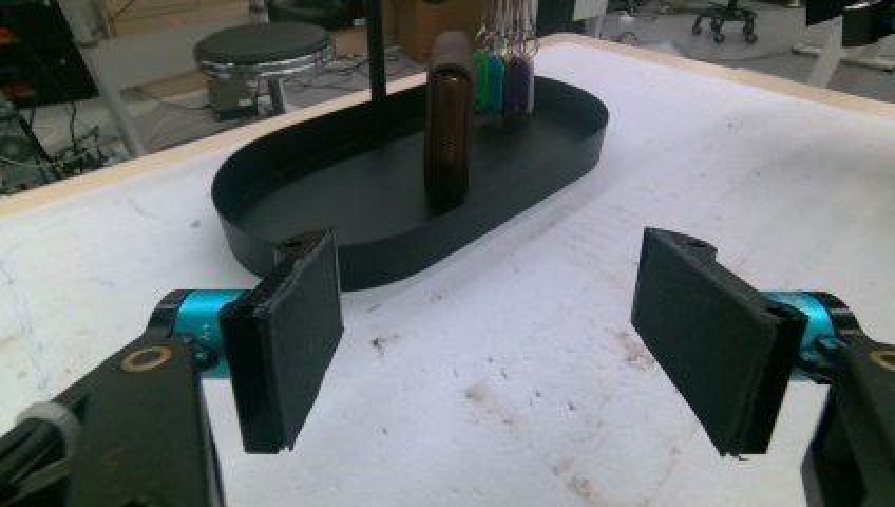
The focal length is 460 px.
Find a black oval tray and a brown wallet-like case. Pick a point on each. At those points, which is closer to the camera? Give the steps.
Black oval tray: at (317, 212), depth ≈ 29.1 cm
Brown wallet-like case: at (448, 117), depth ≈ 25.1 cm
Depths: 25.1 < 29.1
Closer to the camera: brown wallet-like case
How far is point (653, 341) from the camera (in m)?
0.106
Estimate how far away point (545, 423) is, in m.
0.179
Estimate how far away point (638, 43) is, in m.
2.748
